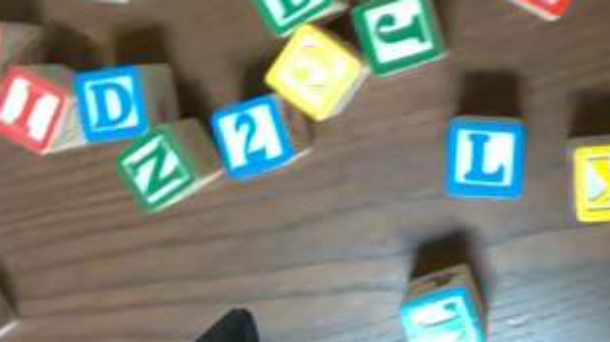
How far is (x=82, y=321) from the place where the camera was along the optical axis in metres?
0.36

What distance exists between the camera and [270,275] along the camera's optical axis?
322mm

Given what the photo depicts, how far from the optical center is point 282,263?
31.9 centimetres

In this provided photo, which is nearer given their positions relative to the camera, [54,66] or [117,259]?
[54,66]

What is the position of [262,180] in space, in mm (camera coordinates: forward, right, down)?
(315, -18, 4)

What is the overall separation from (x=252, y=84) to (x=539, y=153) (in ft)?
0.45

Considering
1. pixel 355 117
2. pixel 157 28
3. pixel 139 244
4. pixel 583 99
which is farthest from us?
pixel 139 244

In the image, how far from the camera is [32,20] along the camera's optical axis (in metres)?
0.34

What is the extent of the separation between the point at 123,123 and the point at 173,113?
0.03 meters

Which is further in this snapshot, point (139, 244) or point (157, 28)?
point (139, 244)

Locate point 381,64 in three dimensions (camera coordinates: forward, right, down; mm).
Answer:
(258, 31, -43)

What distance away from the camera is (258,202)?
317 millimetres

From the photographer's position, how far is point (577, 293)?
280mm

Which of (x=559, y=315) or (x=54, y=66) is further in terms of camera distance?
(x=54, y=66)

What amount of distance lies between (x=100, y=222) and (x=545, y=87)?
0.740 feet

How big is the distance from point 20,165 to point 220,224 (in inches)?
4.20

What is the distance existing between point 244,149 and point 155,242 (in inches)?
3.31

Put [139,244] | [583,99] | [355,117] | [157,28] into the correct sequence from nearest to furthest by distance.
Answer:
[583,99] → [355,117] → [157,28] → [139,244]

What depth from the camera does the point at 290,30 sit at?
0.27 m

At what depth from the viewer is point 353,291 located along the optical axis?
311mm

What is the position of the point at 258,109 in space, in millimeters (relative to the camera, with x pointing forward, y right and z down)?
(277, -18, -26)

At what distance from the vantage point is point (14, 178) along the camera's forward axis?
0.35 metres

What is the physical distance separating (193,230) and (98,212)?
0.05m
